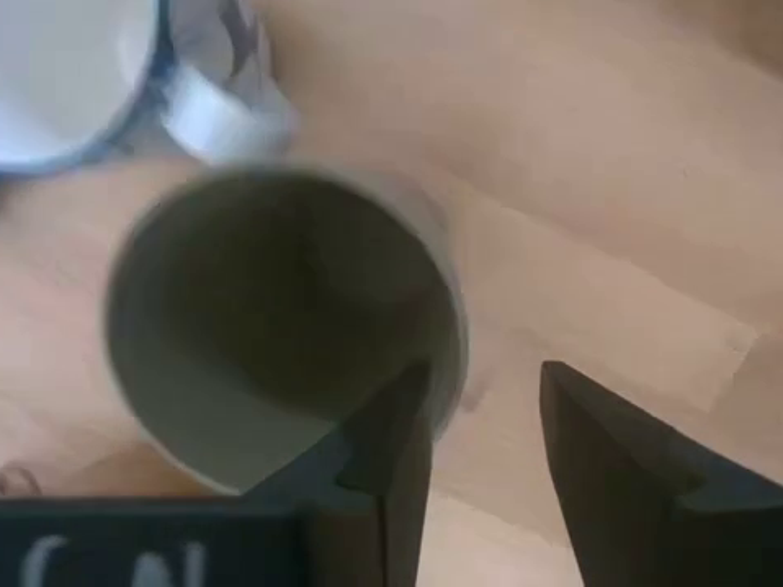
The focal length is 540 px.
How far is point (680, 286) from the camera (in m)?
0.233
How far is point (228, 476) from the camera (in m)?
0.121
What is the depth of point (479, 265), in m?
0.234
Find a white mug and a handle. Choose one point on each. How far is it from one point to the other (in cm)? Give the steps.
White mug: at (76, 80), depth ≈ 12.0 cm
Handle: at (228, 131), depth ≈ 13.0 cm
Difference across the image ≈ 3.2 cm
Depth difference = 13.0 - 12.0 = 1.0 cm
Distance = √(difference across the image² + depth difference²) = √(3.2² + 1.0²) = 3.4 cm
